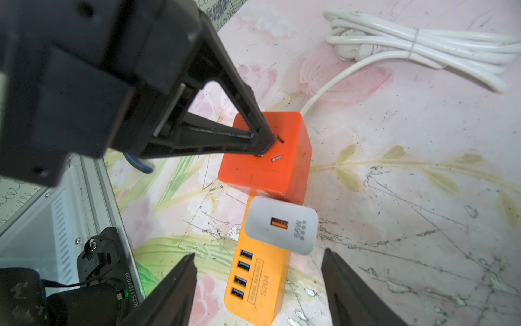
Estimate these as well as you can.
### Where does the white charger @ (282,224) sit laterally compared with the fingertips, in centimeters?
Around 1.7 cm right.

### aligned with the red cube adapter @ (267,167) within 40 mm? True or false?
True

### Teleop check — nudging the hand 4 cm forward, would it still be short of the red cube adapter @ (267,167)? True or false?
True

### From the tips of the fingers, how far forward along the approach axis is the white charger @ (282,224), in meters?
Looks like 0.033 m.

